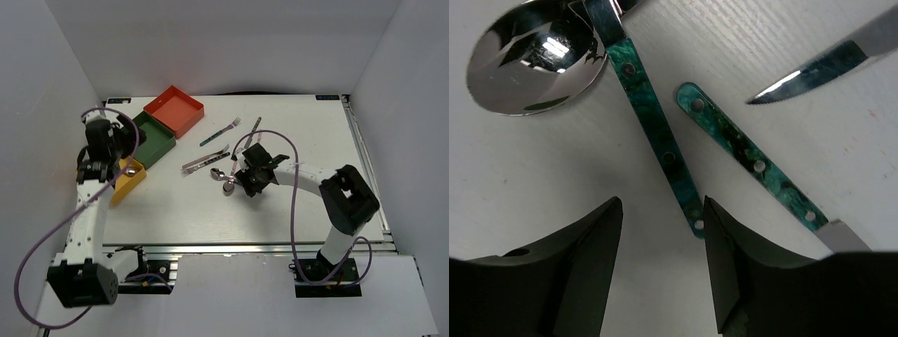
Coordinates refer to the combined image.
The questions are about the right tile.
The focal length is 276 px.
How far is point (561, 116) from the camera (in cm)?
14.2
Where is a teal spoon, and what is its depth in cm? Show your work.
Pixel: (642, 105)
Endpoints: (639, 121), (662, 111)
Size in pixels = √((662 - 639)² + (121 - 111)²) = 25 px
True size ≈ 1.2 cm
Depth = focal length × true size / size in pixels = 276 × 1.2 / 25 = 13.2 cm
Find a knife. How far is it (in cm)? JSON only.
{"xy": [821, 63], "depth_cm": 13.0}
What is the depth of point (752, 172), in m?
0.150
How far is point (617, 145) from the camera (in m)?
0.149
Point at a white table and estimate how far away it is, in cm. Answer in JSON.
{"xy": [533, 182], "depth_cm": 15.9}
